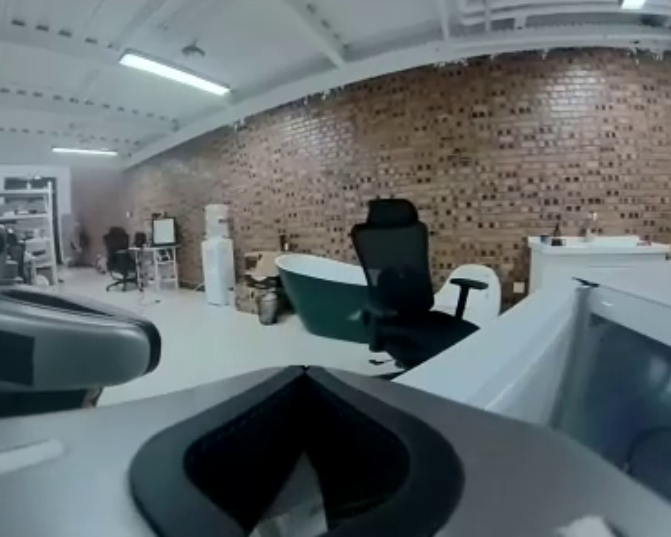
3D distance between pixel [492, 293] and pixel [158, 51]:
3.9 m
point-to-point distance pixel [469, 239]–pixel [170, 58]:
3.5 m
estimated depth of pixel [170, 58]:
2.1 m
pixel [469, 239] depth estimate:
2.3 m
